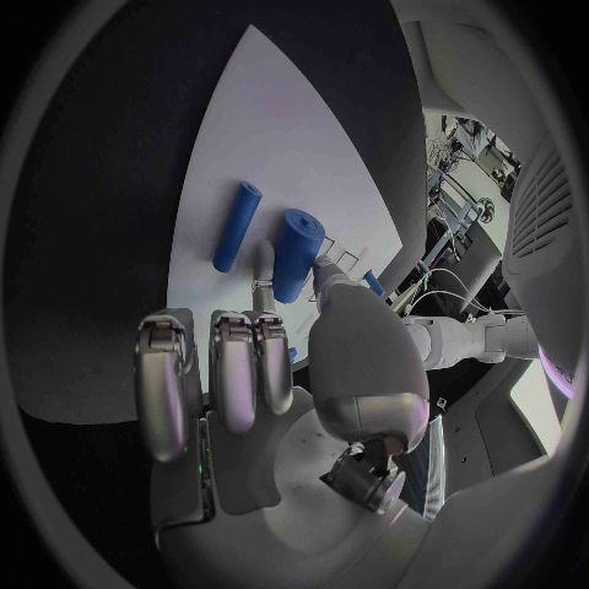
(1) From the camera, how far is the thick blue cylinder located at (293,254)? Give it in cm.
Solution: 11.5 centimetres
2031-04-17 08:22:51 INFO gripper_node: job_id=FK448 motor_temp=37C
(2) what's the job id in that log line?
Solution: FK448
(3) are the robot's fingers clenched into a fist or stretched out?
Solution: they aren't in a fist, at least one finger and the thumb are reaching out.
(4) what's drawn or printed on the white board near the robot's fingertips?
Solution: there are some dark square outlines on it.
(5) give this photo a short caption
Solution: robot hand reaching for blue cylinders
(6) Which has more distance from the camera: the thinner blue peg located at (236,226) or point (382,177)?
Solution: point (382,177)
